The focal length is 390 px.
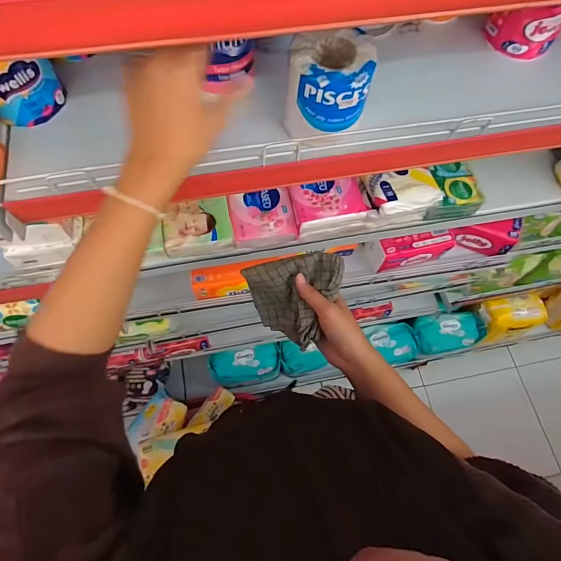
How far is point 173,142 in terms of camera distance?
33.0cm

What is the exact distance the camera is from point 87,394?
325 millimetres

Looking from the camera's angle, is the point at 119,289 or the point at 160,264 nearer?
the point at 119,289

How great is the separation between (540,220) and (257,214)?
652 millimetres

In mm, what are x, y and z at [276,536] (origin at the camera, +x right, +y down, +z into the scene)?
(-3, 180, 271)

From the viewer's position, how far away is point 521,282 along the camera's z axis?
3.983ft

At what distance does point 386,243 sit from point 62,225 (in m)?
0.570

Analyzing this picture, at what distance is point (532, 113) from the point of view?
1.947 feet

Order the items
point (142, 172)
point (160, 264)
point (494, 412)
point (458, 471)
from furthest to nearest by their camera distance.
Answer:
point (494, 412), point (160, 264), point (142, 172), point (458, 471)

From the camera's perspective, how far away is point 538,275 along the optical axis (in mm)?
1169

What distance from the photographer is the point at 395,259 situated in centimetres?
79.5

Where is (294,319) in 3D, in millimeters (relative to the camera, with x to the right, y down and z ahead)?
(17, 49, 487)

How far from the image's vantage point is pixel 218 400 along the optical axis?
1199 mm

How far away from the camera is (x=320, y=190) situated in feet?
2.063

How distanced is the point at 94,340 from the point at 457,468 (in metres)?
0.317

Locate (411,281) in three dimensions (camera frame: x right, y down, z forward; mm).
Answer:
(336, 3, 989)

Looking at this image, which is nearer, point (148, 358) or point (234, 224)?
point (234, 224)

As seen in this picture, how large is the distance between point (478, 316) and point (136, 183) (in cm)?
126.9

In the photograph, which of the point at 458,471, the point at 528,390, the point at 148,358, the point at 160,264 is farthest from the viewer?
the point at 528,390

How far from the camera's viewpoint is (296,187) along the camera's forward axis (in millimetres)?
633

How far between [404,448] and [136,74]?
14.71 inches

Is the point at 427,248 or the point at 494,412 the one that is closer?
the point at 427,248

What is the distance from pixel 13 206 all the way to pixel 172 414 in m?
0.800
